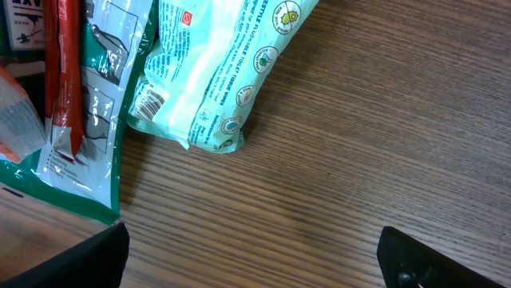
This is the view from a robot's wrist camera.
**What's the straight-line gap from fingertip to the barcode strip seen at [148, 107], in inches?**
3.6

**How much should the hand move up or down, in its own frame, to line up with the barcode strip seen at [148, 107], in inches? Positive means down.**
-1.2

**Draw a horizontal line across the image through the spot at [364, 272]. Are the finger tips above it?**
yes

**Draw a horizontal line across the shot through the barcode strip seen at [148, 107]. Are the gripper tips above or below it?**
below

